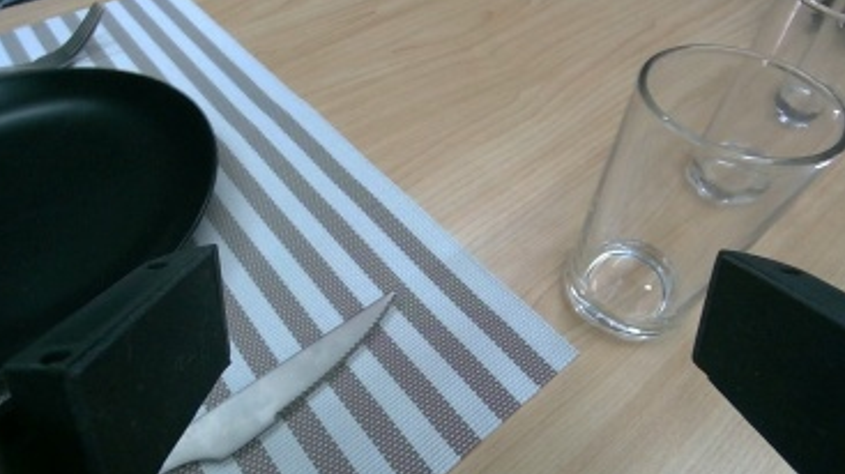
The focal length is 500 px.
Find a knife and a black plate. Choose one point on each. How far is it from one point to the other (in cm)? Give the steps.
Knife: pixel (233, 424), depth ≈ 19.6 cm
Black plate: pixel (74, 153), depth ≈ 28.6 cm
Difference in the image plane ≈ 17.6 cm
Depth difference = 28.6 - 19.6 = 9.0 cm
Total distance = √(difference in the image plane² + depth difference²) = √(17.6² + 9.0²) = 19.8 cm
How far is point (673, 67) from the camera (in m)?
0.175
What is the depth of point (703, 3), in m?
0.420
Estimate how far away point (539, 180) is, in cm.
28.9
